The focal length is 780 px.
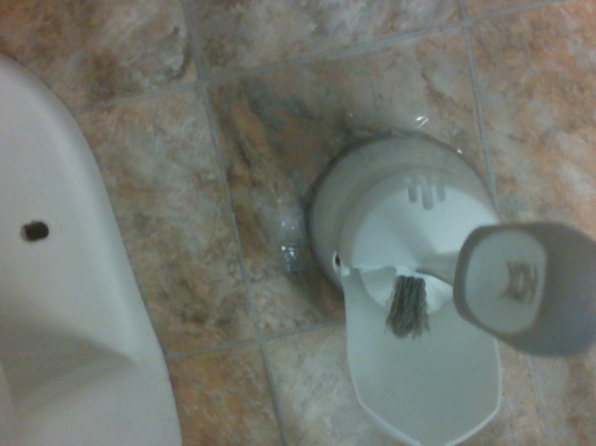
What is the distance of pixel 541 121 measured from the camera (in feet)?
1.91

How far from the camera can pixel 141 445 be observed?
0.56m

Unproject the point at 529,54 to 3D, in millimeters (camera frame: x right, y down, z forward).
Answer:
(170, -123, 576)

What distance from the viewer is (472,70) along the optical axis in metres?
0.58

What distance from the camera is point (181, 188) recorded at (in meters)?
0.60

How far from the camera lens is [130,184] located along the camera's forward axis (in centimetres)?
60.0

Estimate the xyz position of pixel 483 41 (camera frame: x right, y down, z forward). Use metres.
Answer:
(0.136, -0.133, 0.578)

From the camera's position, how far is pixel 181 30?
58.7 centimetres

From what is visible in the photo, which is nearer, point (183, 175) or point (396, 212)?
point (396, 212)

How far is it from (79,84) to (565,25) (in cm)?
36.2

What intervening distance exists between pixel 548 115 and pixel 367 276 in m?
0.19

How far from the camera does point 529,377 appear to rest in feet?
1.97

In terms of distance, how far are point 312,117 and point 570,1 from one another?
0.20 m

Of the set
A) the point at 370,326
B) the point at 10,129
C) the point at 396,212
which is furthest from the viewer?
the point at 10,129

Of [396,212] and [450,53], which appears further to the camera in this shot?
[450,53]

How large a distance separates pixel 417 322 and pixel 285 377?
16.1cm

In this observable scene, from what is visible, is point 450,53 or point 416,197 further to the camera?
point 450,53

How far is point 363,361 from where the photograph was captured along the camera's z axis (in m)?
0.47

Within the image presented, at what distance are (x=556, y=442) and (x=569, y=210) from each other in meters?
0.18

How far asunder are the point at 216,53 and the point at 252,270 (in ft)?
0.55

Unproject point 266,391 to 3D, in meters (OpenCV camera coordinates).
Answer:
(-0.025, 0.132, 0.611)

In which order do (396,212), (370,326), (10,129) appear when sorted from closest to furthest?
(396,212), (370,326), (10,129)

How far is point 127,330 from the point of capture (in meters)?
0.59
